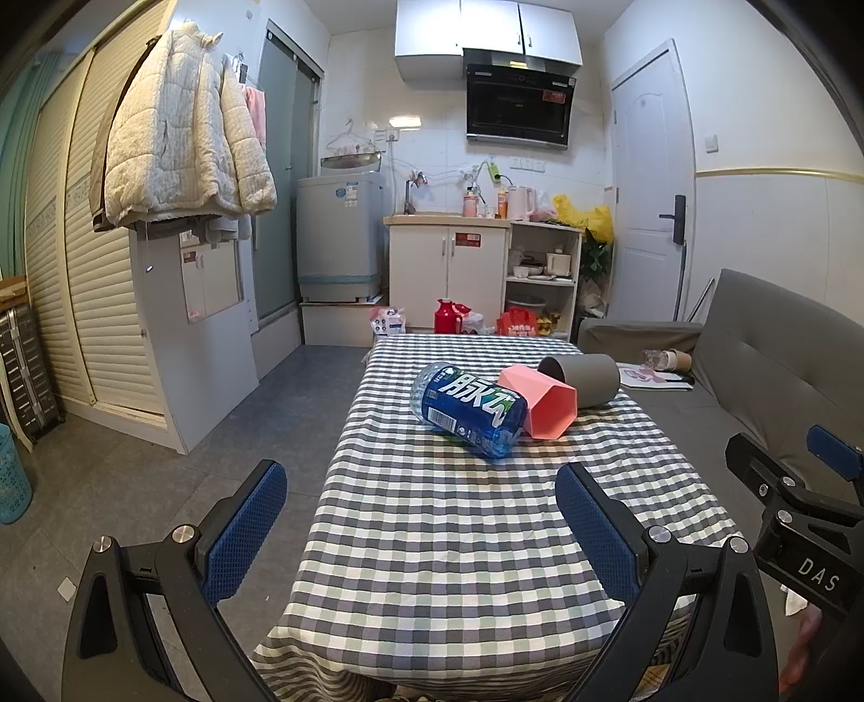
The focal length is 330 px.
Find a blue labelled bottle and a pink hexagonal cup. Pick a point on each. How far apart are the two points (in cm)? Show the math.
Blue labelled bottle: pixel (454, 400), depth ~ 31.6 cm
Pink hexagonal cup: pixel (550, 398), depth ~ 32.7 cm
Difference in the image plane ~ 10.3 cm
Depth difference = 32.7 - 31.6 = 1.1 cm
Straight-line distance = sqrt(difference in the image plane**2 + depth difference**2) = sqrt(10.3**2 + 1.1**2) = 10.4 cm
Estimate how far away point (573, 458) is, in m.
0.32
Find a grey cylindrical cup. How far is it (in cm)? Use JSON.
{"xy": [595, 376], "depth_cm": 37.4}
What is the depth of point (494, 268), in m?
1.89
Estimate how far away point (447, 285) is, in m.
1.96
